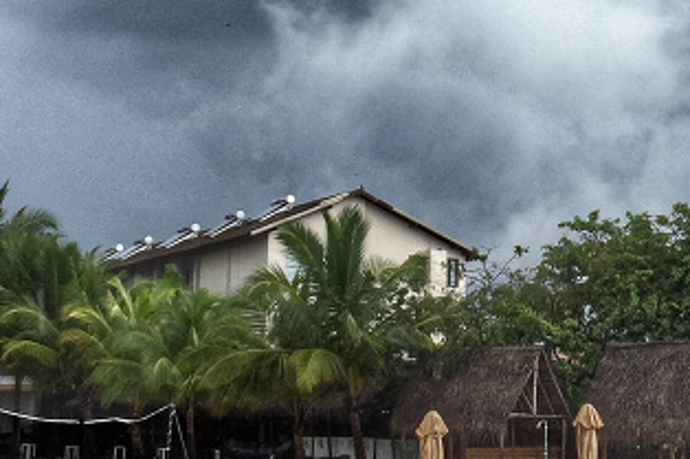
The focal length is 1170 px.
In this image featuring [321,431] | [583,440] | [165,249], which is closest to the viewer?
[583,440]

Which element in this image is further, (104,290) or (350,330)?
(104,290)

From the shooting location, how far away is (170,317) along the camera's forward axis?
2957 centimetres

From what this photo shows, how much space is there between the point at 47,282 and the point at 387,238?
1081 centimetres

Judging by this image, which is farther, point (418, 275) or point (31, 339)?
point (31, 339)

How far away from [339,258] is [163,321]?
581 cm

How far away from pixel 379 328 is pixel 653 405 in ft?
21.7

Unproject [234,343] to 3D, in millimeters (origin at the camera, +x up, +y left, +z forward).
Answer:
(-2595, 2484, 26842)

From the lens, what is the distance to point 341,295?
85.1 ft

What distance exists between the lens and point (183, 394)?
28977 mm

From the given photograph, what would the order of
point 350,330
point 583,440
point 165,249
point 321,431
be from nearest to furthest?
1. point 583,440
2. point 350,330
3. point 321,431
4. point 165,249

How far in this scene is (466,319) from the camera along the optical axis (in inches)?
1085

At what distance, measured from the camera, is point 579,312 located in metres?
28.6

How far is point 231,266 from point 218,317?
8375 mm

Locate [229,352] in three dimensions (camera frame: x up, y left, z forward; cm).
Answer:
(-277, 256, 2666)

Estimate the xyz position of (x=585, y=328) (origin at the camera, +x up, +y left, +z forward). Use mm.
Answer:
(-2420, -5869, 28103)

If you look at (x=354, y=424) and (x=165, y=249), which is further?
(x=165, y=249)

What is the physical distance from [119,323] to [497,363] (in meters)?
10.2

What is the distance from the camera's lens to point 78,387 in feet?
108

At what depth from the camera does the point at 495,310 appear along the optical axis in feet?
91.9

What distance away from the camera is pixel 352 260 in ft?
85.3

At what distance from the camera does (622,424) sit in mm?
22860

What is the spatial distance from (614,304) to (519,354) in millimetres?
3707
